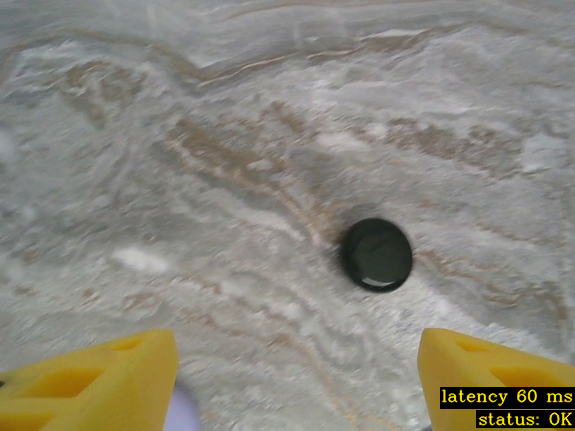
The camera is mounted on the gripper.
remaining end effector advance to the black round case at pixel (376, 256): 12.1 cm.
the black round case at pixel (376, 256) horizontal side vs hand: Right.
